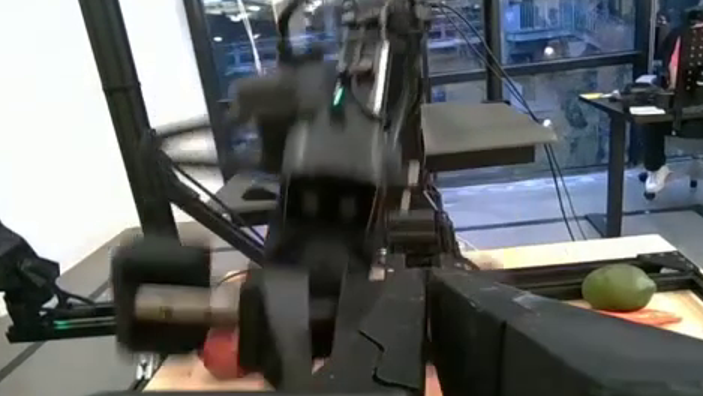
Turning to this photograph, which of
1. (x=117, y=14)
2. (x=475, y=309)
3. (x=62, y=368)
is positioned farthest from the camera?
(x=62, y=368)

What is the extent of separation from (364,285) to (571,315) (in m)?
0.15

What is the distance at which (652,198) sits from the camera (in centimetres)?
303.2

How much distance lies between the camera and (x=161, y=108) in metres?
3.47

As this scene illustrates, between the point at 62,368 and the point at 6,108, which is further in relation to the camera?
the point at 6,108

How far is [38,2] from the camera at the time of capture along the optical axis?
2831 mm

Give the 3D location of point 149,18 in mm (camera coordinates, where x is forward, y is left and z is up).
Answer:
(3355, 1358, 1208)

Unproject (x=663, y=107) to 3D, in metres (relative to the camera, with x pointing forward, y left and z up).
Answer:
(2.051, -1.377, 0.401)

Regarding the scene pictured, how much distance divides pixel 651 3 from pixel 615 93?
1225 millimetres

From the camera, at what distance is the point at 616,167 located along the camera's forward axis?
2491 mm

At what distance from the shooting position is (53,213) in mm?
2989

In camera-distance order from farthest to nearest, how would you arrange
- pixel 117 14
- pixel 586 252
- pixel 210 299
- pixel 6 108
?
pixel 6 108
pixel 586 252
pixel 117 14
pixel 210 299

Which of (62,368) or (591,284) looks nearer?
(591,284)

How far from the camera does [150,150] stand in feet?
2.14

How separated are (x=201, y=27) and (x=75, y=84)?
0.97m

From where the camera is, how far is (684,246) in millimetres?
2416

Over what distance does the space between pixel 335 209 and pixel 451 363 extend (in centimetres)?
14.6

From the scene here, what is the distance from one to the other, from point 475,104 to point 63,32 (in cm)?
268.7

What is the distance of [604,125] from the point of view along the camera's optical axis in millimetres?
3456

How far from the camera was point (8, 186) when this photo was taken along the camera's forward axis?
8.995 ft

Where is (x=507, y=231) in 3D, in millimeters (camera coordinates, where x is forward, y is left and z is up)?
(2833, -931, -200)

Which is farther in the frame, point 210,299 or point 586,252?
point 586,252

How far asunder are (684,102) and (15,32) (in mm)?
3348
